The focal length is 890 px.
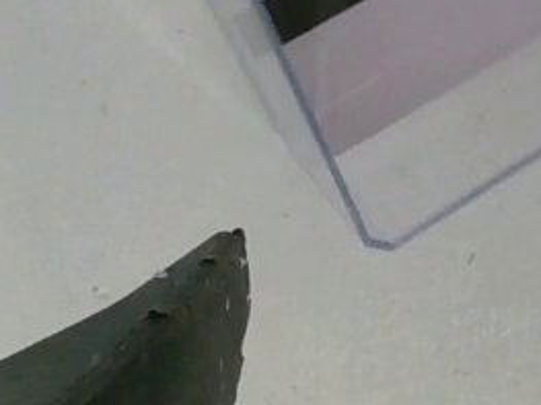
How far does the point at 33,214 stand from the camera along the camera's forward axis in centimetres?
24.6

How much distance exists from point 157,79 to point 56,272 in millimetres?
60

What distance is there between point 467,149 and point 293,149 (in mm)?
58

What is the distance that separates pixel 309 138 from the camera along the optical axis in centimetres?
25.9

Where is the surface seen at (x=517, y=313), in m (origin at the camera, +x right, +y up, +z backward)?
(0.088, -0.040, -0.310)

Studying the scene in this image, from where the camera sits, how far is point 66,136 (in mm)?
240

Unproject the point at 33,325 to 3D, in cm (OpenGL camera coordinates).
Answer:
(-6.3, -3.3, -25.9)

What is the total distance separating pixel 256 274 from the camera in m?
0.273

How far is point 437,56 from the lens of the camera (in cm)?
24.4

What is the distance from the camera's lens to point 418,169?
274 millimetres

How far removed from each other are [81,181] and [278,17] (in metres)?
0.069

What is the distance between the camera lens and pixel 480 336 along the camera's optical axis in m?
0.309

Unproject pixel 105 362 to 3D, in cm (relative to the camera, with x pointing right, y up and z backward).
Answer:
(-1.6, -1.6, -9.6)

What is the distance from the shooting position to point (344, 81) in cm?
23.9

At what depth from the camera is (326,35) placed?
230 millimetres

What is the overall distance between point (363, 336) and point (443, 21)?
110 mm

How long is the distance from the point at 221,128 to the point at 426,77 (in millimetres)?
59
